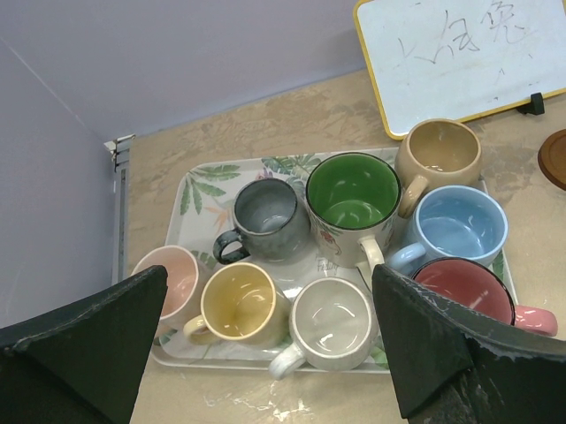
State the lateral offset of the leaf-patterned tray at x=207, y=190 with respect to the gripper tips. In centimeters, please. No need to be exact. 12 centimetres left
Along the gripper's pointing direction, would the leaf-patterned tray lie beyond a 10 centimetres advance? yep
